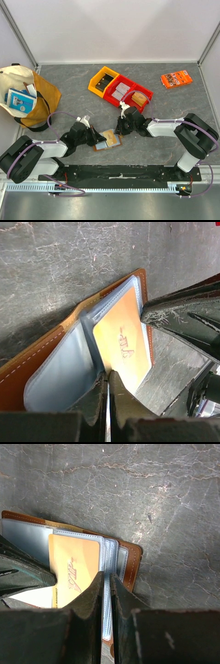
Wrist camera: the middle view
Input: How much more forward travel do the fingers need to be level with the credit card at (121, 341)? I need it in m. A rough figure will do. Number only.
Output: 0.02
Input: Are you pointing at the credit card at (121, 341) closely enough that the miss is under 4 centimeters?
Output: yes
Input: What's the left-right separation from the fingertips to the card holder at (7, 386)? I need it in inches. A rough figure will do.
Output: left: 2
